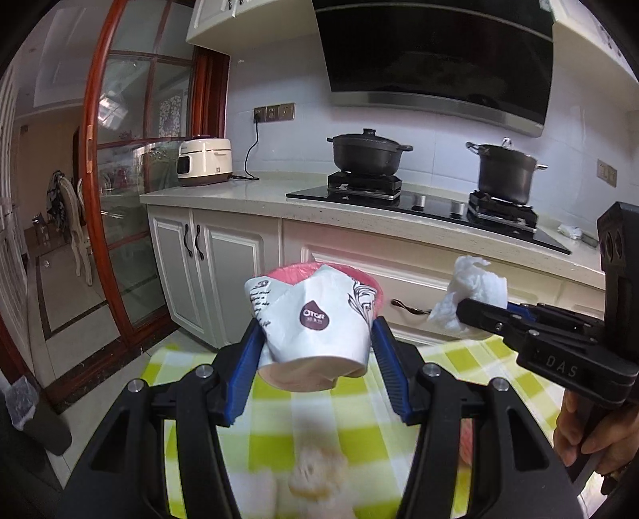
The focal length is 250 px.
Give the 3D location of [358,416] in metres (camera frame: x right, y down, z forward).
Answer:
(0.054, 0.210, 0.286)

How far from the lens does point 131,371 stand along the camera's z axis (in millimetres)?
912

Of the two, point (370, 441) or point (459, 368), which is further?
point (459, 368)

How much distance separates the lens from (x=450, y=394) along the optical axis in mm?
61

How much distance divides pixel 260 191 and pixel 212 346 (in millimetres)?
849

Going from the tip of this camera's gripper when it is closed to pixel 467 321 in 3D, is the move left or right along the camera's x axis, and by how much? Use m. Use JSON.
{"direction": "right", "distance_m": 0.106}

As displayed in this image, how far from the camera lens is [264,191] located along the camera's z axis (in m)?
0.769

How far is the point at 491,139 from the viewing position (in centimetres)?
74.7

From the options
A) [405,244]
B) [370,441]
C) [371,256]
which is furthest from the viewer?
[371,256]

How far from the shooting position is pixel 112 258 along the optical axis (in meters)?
0.918

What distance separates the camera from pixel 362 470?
0.209 meters

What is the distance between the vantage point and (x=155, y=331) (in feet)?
3.851

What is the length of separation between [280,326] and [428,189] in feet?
3.364

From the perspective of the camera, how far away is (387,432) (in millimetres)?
258

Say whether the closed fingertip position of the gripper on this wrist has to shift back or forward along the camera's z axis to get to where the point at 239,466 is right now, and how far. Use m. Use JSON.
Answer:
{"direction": "forward", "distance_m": 0.073}

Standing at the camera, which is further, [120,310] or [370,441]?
[120,310]

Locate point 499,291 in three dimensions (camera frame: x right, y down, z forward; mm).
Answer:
(136, 21, 149)

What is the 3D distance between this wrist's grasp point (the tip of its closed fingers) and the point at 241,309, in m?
0.766

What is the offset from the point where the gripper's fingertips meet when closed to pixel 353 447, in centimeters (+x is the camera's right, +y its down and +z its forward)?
(4.4, 19.5, 11.0)

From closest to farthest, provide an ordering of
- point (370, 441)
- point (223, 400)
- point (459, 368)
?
1. point (223, 400)
2. point (370, 441)
3. point (459, 368)

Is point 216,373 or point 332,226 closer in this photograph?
point 216,373

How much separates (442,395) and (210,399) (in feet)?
0.242

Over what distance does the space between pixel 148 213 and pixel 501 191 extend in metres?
1.343

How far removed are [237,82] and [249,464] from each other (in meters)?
1.634

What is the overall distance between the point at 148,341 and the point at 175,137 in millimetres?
1177

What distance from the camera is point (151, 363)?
32.8 cm

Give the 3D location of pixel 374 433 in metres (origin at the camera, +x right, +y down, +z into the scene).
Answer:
(0.073, 0.222, 0.259)
